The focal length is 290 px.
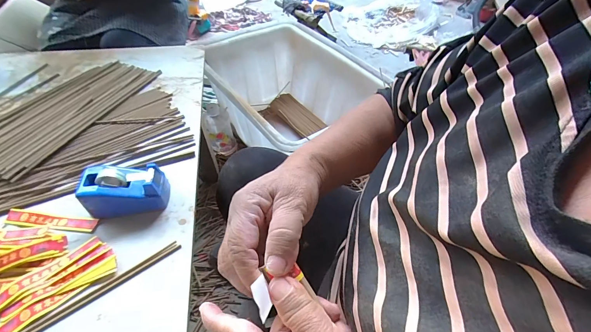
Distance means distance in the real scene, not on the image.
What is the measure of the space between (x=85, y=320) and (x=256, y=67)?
0.906 meters

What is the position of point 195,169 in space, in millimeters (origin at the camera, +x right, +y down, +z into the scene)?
(-160, 5, 460)

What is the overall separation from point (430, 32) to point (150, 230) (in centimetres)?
181.0

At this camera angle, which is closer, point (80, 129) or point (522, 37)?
point (522, 37)

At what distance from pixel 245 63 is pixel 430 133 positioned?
910mm

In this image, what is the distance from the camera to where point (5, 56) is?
64.2 centimetres

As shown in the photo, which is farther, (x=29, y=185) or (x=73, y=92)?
(x=73, y=92)

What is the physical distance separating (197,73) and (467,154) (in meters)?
0.585

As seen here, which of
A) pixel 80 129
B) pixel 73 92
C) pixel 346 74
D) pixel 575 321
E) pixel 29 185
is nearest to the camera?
pixel 575 321

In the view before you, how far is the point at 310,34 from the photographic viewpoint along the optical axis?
1.014 metres

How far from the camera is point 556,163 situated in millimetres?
126

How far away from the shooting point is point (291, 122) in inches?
43.10

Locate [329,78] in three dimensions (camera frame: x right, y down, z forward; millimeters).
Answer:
(109, -279, 918)

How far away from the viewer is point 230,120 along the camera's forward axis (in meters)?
1.022

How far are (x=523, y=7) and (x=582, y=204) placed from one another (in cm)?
14.9

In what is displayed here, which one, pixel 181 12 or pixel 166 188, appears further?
pixel 181 12

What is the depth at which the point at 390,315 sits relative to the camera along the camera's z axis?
163 mm

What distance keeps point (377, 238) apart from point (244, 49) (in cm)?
93.7

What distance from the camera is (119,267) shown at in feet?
1.142

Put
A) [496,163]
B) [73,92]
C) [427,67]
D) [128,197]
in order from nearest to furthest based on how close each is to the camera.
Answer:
[496,163]
[427,67]
[128,197]
[73,92]

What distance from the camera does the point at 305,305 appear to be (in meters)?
0.177

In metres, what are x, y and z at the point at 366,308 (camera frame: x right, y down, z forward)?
(0.044, 0.087, 0.178)

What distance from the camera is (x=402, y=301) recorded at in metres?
0.167
